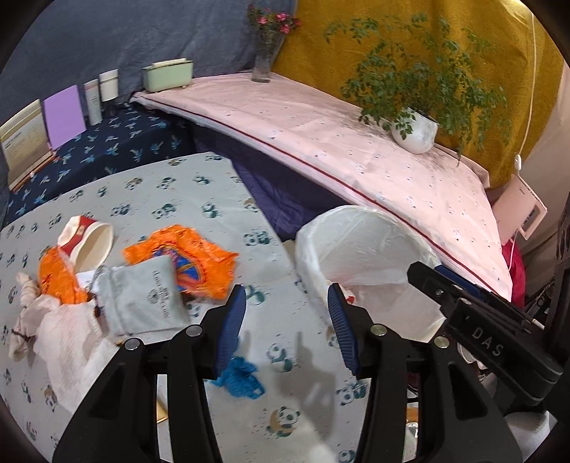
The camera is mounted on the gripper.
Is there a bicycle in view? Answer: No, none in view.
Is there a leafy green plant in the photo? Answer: Yes, there is a leafy green plant near the top right.
From the blue crumpled scrap @ <242, 377>, how far is the spot @ <359, 231>? Round it. Answer: 32 centimeters
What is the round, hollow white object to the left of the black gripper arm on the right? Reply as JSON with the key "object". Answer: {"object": "white tub or bowl"}
which one closer to camera, the point at <394, 133> or the point at <246, 329>? Answer: the point at <246, 329>
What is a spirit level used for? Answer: Checking that a surface is level or upright
